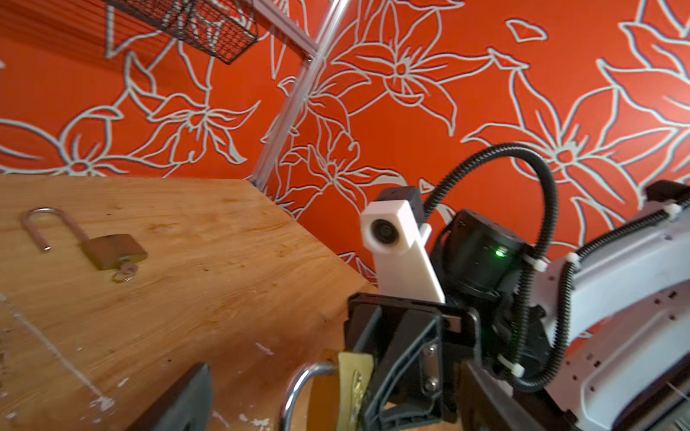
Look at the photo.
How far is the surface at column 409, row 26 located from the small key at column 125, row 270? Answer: 75.6 centimetres
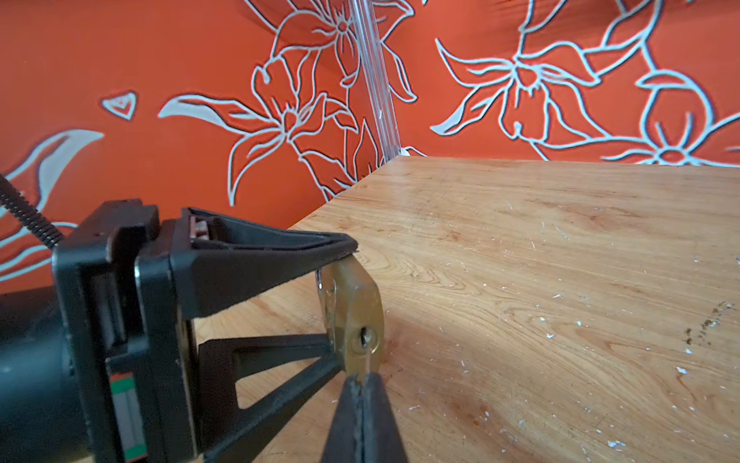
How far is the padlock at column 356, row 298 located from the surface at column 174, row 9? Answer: 53.1 centimetres
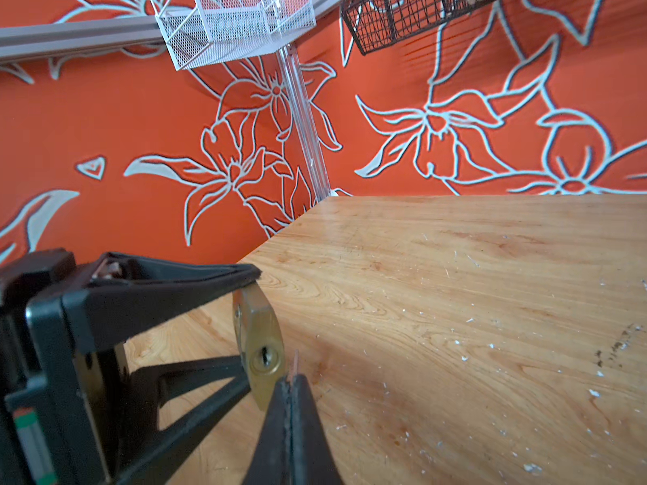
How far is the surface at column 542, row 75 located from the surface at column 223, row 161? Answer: 55.7 centimetres
